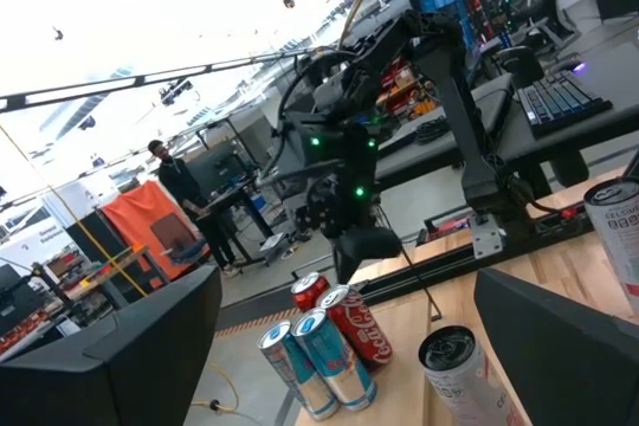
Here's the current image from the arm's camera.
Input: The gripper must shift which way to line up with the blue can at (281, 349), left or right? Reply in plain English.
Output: With the gripper as reference, the blue can at (281, 349) sits to the left.
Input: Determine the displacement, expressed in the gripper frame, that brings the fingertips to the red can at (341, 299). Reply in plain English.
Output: The hand-frame displacement from the fingertips to the red can at (341, 299) is 1.0 inches to the right, 8.8 inches down and 13.7 inches forward.
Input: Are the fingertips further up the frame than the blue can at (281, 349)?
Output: Yes.
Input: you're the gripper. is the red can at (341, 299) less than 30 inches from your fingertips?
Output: Yes.
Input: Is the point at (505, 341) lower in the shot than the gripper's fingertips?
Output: Yes.
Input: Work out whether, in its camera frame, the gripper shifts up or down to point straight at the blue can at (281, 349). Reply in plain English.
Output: In the camera picture, the vertical way to aim at the blue can at (281, 349) is down.
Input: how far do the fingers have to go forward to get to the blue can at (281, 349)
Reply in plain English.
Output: Ignoring sideways offset, the blue can at (281, 349) is ahead of the fingertips along the gripper's axis by 12.1 inches.
